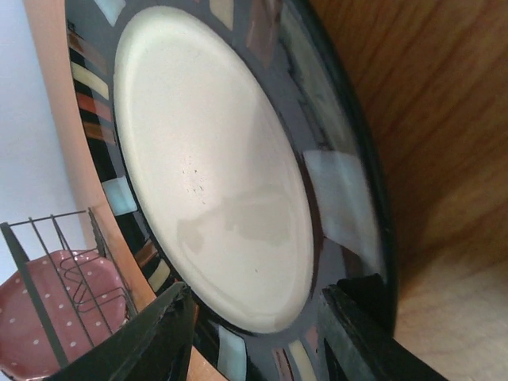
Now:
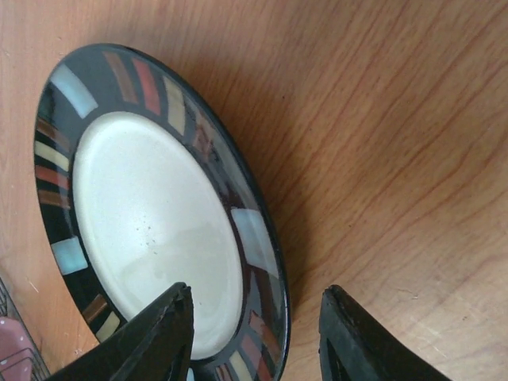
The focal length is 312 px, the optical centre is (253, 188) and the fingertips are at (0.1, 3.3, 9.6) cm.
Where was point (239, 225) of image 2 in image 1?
[316, 178]
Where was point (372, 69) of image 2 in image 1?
out of view
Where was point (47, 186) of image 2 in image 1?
[89, 116]
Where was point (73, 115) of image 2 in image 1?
[102, 22]
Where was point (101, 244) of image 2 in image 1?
[148, 185]
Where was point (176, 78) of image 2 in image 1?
out of view
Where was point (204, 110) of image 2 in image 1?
out of view
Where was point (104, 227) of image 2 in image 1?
[149, 166]
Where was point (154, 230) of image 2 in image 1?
[201, 175]
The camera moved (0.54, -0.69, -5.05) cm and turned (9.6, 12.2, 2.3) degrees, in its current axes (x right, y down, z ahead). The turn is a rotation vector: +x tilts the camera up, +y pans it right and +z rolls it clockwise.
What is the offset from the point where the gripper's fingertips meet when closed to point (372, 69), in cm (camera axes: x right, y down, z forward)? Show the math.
Match in image 1: out of view, so can't triangulate
Depth by eye ≈ 10.7 cm
Right of the camera = (x − centre x) × depth ÷ focal length = (372 − 253) × 10.7 ÷ 312 = 4.1 cm
Down from the camera = (y − centre y) × depth ÷ focal length = (69 − 188) × 10.7 ÷ 312 = -4.1 cm
Offset = (right, down, depth) − fingertips = (4.1, -4.1, 10.7) − (0.1, 3.3, 9.6) = (4.0, -7.4, 1.1) cm
Between the fingers? no
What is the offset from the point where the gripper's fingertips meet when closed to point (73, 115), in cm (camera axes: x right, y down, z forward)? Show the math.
Match in image 1: (102, 22)
Lens distortion: small
Corrected for the turn = (102, 22) rotated by (-9.6, -12.2, -2.3) degrees = (19, 75)
Disparity in x = 19 − 73 = -54 px
Pixels from centre = 19 − 253 = -234 px
Depth = (focal length × move right − pixels from centre × move ahead) ÷ disparity = (312 × 0.54 − (-234) × (-5.05)) ÷ (-54) = (168.48 − 1181.7) ÷ (-54) = -1013.22 ÷ (-54) = 18.8 cm
Right of the camera ≈ -11.1 cm
Down from the camera ≈ -4.5 cm
Offset = (right, down, depth) − fingertips = (-11.1, -4.5, 18.8) − (0.1, 3.3, 9.6) = (-11.2, -7.8, 9.2) cm
Between the fingers? no
